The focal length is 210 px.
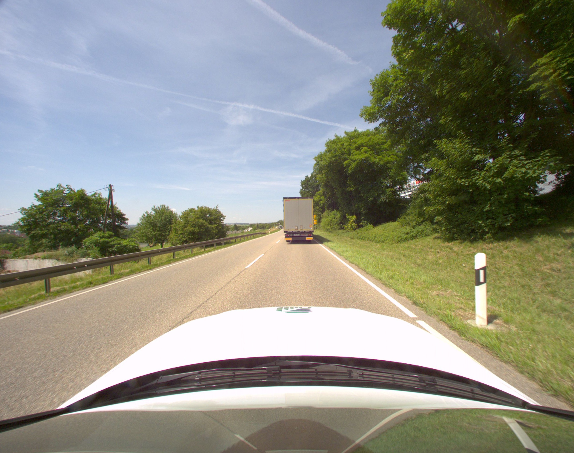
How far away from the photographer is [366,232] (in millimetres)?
21122

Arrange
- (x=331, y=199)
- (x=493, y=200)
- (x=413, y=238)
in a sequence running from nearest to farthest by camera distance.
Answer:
(x=493, y=200) → (x=413, y=238) → (x=331, y=199)

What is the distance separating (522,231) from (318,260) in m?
9.30

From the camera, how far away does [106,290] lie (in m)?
5.88

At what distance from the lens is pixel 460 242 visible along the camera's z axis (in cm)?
1131

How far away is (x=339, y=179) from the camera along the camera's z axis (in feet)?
93.9

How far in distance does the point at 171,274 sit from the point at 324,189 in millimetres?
40876

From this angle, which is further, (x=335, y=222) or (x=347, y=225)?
(x=335, y=222)

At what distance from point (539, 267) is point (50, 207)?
36.5 meters

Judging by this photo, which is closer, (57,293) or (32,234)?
(57,293)

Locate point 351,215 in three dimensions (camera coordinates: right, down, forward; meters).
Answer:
(8.21, -1.35, 29.05)

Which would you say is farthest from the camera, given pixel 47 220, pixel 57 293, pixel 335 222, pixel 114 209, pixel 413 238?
pixel 335 222

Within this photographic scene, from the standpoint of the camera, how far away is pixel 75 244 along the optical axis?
23138mm

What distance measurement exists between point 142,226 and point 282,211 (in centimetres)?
3021

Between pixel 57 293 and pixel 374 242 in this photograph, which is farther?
pixel 374 242

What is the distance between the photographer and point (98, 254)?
20680mm

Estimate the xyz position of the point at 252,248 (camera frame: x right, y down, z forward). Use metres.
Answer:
(-2.84, 1.70, 15.87)

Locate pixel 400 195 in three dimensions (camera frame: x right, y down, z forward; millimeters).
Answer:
(13233, -3560, 25946)

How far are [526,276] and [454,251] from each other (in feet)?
14.4

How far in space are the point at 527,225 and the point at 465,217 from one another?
228cm

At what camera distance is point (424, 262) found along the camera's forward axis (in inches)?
341

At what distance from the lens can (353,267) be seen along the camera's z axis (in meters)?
7.85

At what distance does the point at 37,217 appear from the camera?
21645mm
